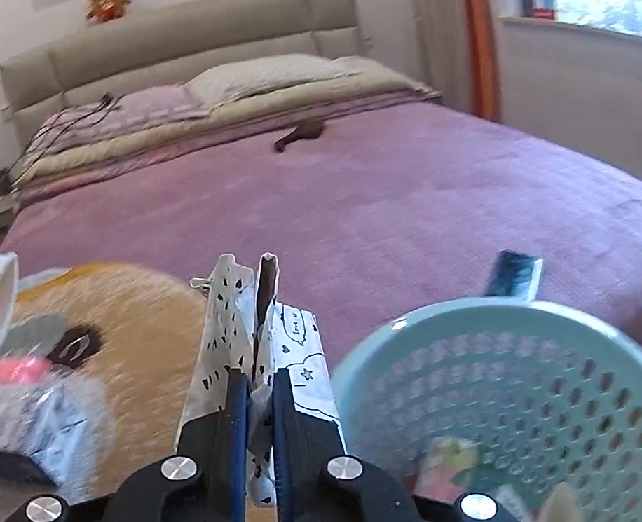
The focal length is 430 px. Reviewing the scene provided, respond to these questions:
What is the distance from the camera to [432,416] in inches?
14.54

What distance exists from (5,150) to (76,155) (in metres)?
0.966

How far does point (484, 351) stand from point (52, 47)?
2.193 meters

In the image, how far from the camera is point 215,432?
8.9 cm

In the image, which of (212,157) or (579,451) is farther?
(212,157)

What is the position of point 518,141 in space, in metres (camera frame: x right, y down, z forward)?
(0.629, -0.374, 1.228)

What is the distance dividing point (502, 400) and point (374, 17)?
2.511 meters

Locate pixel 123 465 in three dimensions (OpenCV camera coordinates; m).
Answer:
(-0.111, 0.119, 0.210)

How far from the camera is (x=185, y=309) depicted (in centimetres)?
32.8

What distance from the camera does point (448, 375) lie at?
1.161ft

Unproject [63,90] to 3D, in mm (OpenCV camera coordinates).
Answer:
(-1203, -849, 1692)

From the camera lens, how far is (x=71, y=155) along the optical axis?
135.1 centimetres

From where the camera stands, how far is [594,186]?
919mm

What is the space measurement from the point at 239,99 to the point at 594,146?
1554mm

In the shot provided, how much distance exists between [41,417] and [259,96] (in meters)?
1.602

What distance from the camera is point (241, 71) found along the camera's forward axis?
1679 millimetres

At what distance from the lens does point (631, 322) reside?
58.0cm

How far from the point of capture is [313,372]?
0.126m

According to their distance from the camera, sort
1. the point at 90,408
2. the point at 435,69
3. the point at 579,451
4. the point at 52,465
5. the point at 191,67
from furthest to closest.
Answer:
the point at 435,69
the point at 191,67
the point at 579,451
the point at 90,408
the point at 52,465

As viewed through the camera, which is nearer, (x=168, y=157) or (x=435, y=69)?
(x=168, y=157)

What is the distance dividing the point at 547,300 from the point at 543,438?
29.5cm

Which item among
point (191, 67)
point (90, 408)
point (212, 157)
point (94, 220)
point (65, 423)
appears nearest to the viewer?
point (65, 423)
